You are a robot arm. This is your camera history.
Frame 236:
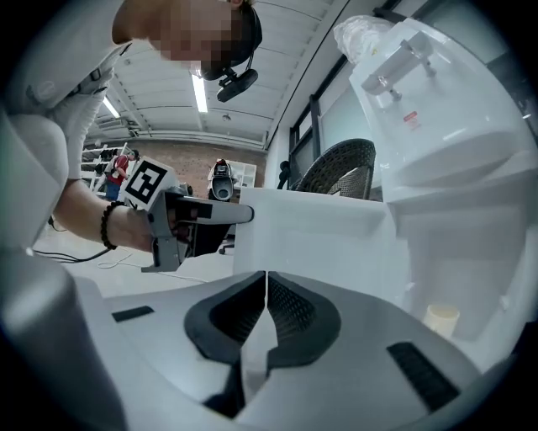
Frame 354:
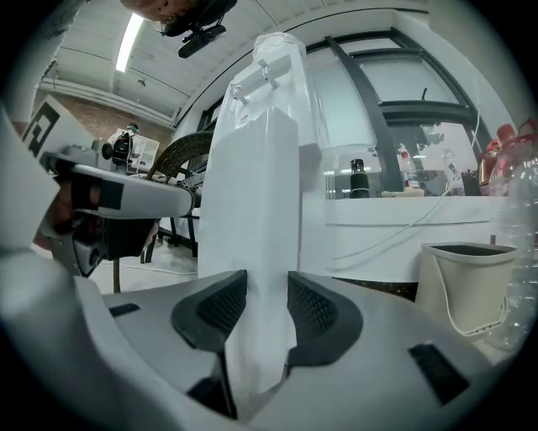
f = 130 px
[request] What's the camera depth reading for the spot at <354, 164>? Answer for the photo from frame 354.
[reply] roughly 57 centimeters
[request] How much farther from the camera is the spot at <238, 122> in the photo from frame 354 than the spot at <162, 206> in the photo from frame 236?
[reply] 20 centimeters
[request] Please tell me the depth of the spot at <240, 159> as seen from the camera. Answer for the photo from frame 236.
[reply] roughly 339 centimeters
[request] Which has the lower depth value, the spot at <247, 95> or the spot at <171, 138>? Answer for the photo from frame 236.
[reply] the spot at <247, 95>
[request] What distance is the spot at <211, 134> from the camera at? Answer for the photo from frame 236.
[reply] roughly 287 centimeters
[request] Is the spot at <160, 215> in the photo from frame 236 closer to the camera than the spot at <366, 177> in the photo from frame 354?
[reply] yes
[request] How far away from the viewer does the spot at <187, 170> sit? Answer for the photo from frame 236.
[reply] roughly 301 centimeters
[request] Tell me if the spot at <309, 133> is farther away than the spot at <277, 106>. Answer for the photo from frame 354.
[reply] no
